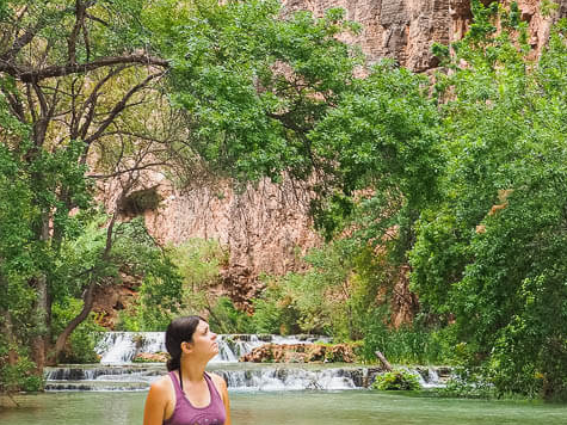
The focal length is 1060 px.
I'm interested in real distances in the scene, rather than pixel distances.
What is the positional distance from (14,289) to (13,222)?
212cm

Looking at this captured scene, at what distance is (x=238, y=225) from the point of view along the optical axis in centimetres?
4999

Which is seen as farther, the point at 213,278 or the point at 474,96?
the point at 213,278

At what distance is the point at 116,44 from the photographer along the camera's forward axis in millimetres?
18716

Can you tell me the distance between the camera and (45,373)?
29.1 metres

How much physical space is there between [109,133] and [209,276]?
24215 millimetres

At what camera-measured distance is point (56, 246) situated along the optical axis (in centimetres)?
2298

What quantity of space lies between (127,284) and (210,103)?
3341 cm

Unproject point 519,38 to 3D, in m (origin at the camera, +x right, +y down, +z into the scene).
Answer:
(7.53, -5.53, 33.64)

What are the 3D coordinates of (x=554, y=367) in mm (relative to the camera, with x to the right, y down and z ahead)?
(5622, 3207, 21795)

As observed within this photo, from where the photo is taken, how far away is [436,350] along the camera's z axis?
32.1 m

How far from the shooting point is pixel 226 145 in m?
17.0

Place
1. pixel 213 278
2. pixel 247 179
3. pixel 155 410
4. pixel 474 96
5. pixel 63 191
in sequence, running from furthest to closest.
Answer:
1. pixel 213 278
2. pixel 474 96
3. pixel 63 191
4. pixel 247 179
5. pixel 155 410

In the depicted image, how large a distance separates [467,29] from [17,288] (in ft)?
74.5

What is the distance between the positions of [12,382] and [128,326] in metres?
27.3

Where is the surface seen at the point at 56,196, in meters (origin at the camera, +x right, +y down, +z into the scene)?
(-4.16, -0.29, 19.77)

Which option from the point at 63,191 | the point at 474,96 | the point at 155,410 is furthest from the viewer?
the point at 474,96

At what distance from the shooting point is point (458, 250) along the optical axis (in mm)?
21674

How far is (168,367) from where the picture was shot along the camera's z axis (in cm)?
451

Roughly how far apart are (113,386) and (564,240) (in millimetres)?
12829

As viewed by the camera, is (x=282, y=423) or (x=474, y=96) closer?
(x=282, y=423)

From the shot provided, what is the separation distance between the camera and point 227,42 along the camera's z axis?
56.9ft

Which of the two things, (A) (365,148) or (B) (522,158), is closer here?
(A) (365,148)
